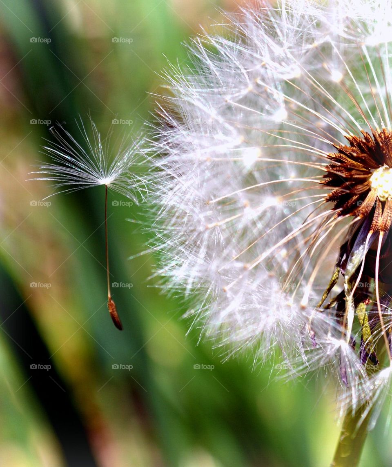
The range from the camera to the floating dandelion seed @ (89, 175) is 4 cm.
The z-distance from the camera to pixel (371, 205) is 3 cm.
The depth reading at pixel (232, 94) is 4 cm.
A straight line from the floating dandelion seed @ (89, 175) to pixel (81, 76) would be 1 cm long.
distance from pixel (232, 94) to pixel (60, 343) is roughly 3 cm
